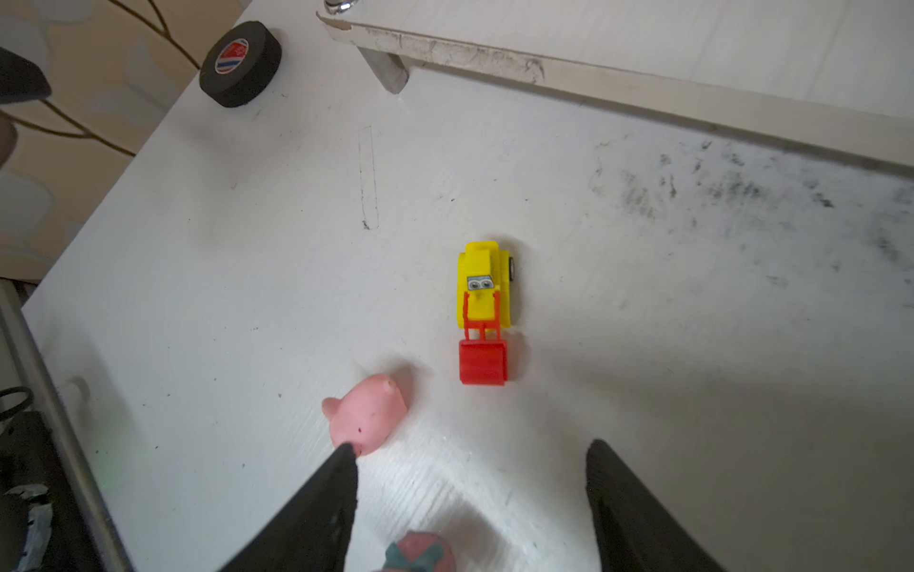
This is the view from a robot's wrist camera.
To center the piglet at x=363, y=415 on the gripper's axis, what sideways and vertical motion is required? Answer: It's 5.4 centimeters left and 4.7 centimeters down in the gripper's frame.
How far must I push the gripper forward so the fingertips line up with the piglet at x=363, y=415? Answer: Something like 5.9 centimeters.
